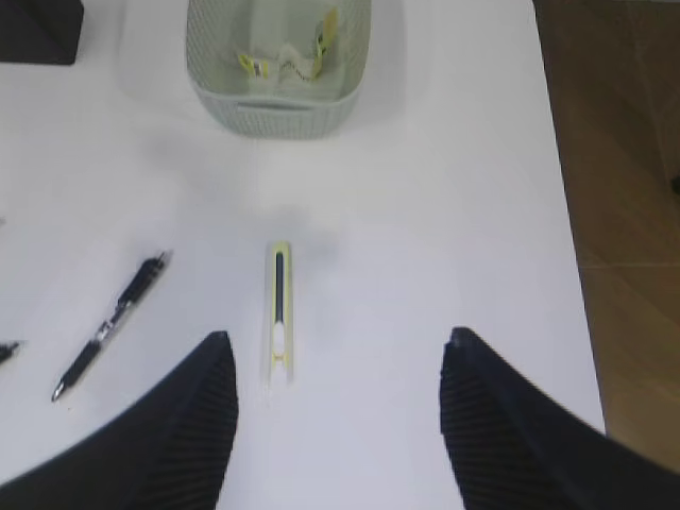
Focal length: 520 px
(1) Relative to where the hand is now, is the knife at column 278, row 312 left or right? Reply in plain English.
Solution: For the knife at column 278, row 312, it's left.
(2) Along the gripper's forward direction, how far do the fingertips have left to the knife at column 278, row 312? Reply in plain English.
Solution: Looks like 279 mm.
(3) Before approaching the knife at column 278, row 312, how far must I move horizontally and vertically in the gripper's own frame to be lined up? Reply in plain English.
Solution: Move the gripper 45 mm to the left and 172 mm down.
